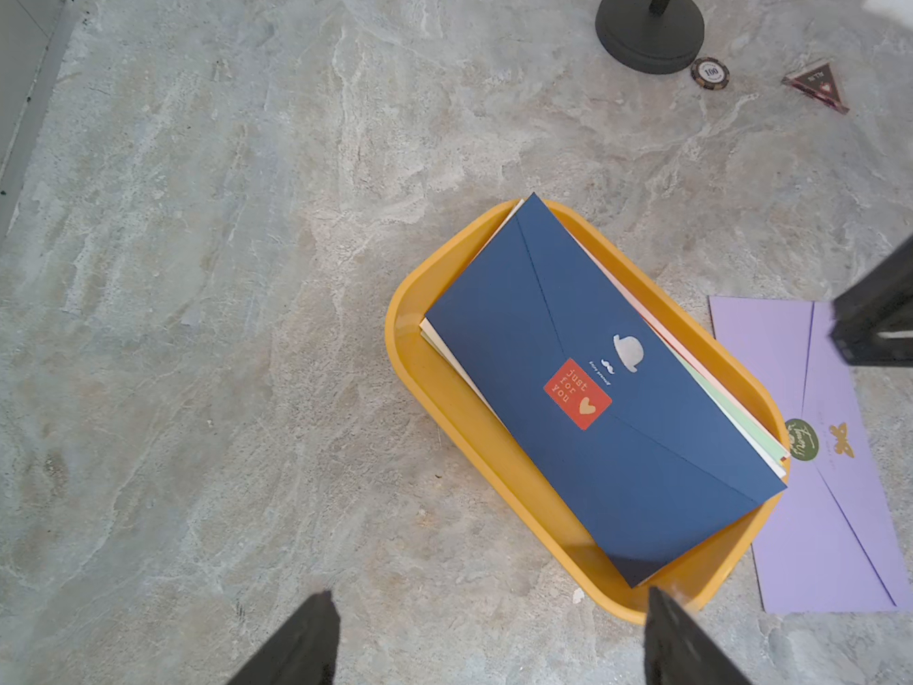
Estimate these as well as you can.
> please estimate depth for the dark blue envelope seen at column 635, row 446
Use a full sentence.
The estimated depth of the dark blue envelope seen at column 635, row 446 from the camera is 11.0 inches.
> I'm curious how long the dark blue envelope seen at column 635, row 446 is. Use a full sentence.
The real-world length of the dark blue envelope seen at column 635, row 446 comes to approximately 8.5 inches.
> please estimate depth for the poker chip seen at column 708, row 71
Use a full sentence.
Measured from the camera, the poker chip seen at column 708, row 71 is 17.9 inches away.
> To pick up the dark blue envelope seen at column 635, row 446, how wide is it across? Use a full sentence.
Width-wise, the dark blue envelope seen at column 635, row 446 comes in at 4.4 inches.
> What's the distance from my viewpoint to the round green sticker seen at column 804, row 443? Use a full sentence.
The distance from the camera to the round green sticker seen at column 804, row 443 is 13.3 inches.
